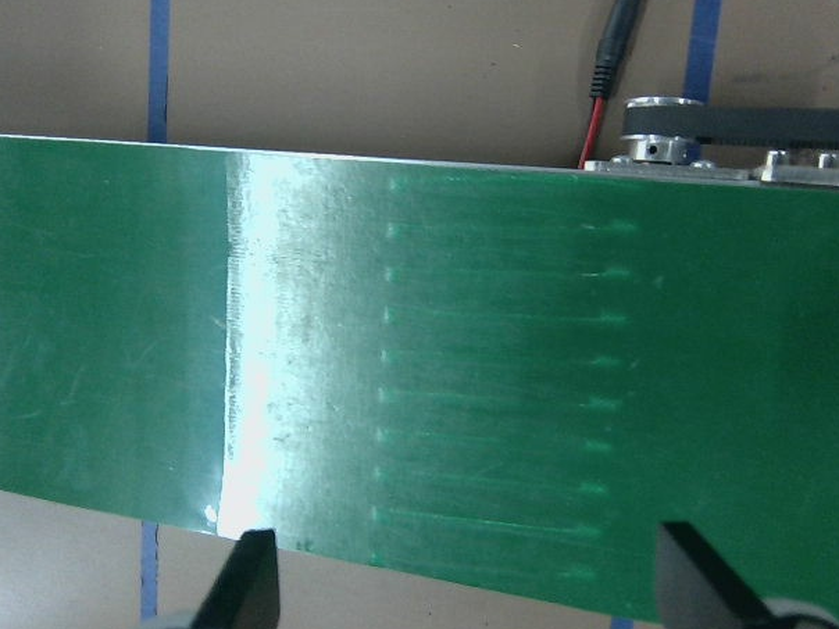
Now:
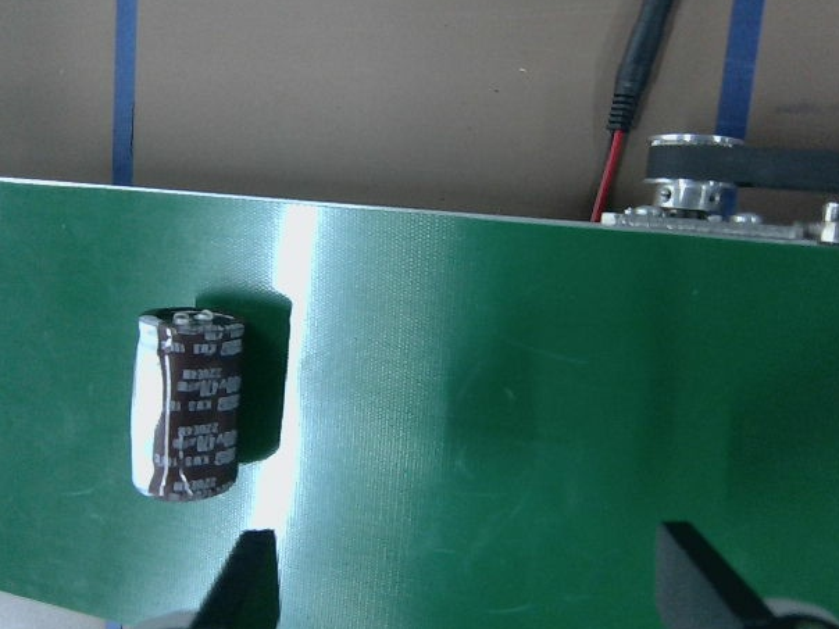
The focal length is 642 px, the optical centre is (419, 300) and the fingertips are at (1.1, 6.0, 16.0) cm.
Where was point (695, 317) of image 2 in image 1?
[659, 247]
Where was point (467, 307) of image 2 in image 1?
[460, 246]
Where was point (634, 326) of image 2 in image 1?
[608, 257]
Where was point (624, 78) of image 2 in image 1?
[604, 52]
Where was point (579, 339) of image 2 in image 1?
[561, 271]
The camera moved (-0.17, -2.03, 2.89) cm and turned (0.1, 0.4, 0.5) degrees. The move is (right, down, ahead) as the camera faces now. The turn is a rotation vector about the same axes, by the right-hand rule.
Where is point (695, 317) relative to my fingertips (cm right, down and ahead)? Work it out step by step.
Match in image 1: (659, 247)
Lens distortion: small
Corrected for the turn = (659, 247) rotated by (-0.1, -0.4, -0.5) degrees = (653, 246)
Disparity in y = 246 - 317 = -71 px
Pixels from centre = 246 - 300 = -54 px
Depth = (focal length · move down - pixels from centre · move ahead) / disparity = (642 · (-2.03) - (-54) · 2.89) / (-71) = (-1303.26 - (-156.06)) / (-71) = -1147.2 / (-71) = 16.2 cm
Right of the camera = (x - centre x) · depth / focal length = (695 - 419) · 16.2 / 642 = 7.0 cm
Down from the camera = (y - centre y) · depth / focal length = (317 - 300) · 16.2 / 642 = 0.4 cm
Offset = (right, down, depth) - fingertips = (7.0, 0.4, 16.2) - (1.1, 6.0, 16.0) = (5.9, -5.6, 0.2) cm
Between the fingers? no
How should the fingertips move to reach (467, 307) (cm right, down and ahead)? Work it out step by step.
Match in image 1: (460, 246)
Lens distortion: small
Corrected for the turn = (460, 246) rotated by (-0.1, -0.4, -0.5) degrees = (455, 247)
Disparity in y = 247 - 307 = -60 px
Pixels from centre = 247 - 300 = -53 px
Depth = (focal length · move down - pixels from centre · move ahead) / disparity = (642 · (-2.03) - (-53) · 2.89) / (-60) = (-1303.26 - (-153.17)) / (-60) = -1150.09 / (-60) = 19.2 cm
Right of the camera = (x - centre x) · depth / focal length = (467 - 419) · 19.2 / 642 = 1.4 cm
Down from the camera = (y - centre y) · depth / focal length = (307 - 300) · 19.2 / 642 = 0.2 cm
Offset = (right, down, depth) - fingertips = (1.4, 0.2, 19.2) - (1.1, 6.0, 16.0) = (0.3, -5.8, 3.2) cm
Between the fingers? no
